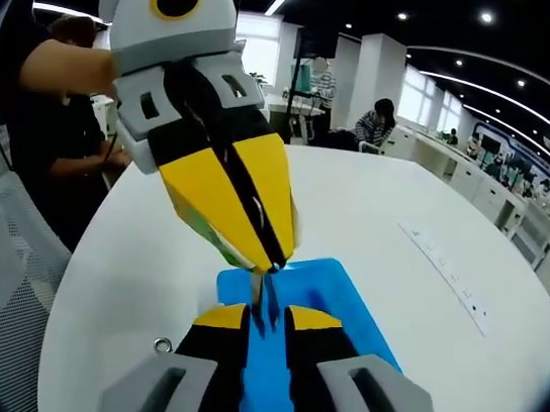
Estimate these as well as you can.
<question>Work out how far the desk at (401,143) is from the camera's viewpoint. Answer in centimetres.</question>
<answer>264.4 centimetres</answer>
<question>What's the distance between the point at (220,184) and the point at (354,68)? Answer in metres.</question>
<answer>5.129 metres</answer>
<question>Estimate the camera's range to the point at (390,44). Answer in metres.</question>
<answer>2.744 metres</answer>
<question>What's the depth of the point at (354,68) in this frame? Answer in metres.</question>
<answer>3.783 metres</answer>
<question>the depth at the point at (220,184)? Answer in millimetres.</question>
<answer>71 millimetres</answer>
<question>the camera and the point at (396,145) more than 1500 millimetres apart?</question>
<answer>Yes</answer>
